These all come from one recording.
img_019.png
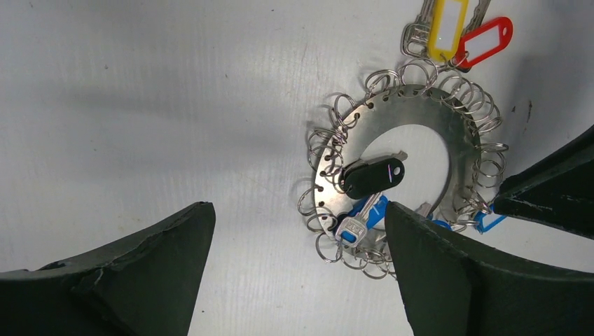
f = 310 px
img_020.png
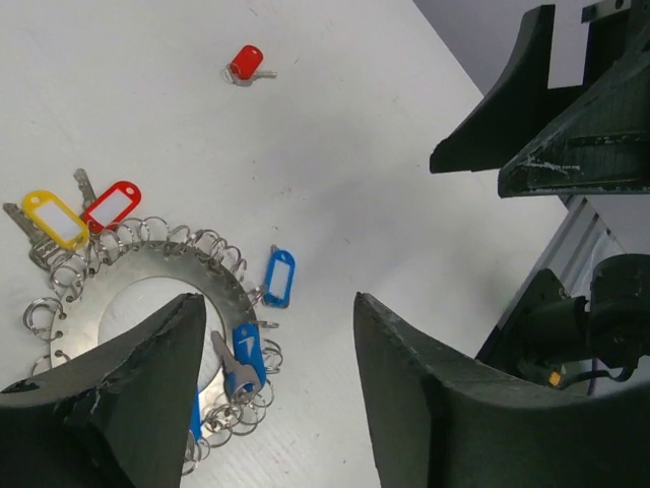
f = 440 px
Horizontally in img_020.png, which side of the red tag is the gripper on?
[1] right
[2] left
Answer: [1] right
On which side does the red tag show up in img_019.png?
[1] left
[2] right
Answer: [2] right
